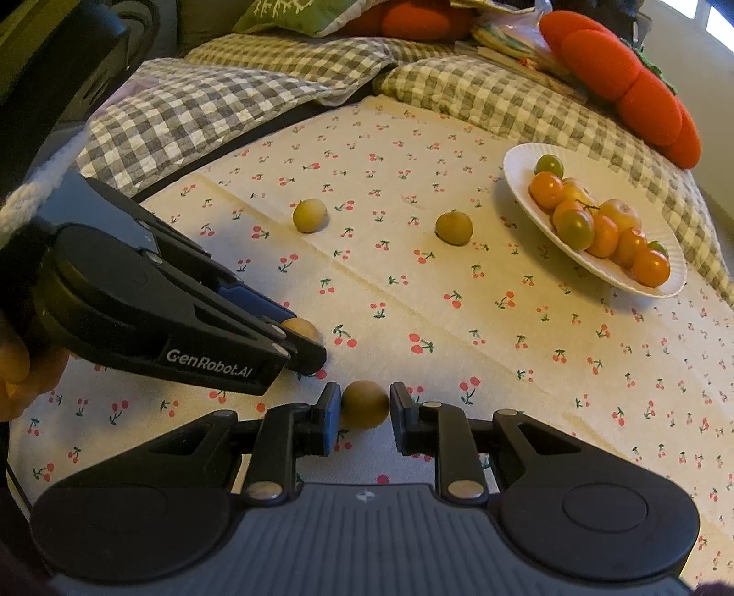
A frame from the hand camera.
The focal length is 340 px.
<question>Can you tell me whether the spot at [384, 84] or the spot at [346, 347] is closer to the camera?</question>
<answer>The spot at [346, 347]</answer>
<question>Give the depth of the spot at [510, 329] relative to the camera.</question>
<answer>8.6 inches</answer>
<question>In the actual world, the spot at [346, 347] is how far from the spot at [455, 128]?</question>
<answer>13.5 inches</answer>
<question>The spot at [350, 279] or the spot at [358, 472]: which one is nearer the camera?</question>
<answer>The spot at [358, 472]</answer>
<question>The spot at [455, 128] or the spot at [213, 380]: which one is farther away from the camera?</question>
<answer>The spot at [455, 128]</answer>
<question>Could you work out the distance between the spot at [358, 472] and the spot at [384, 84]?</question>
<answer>19.6 inches</answer>
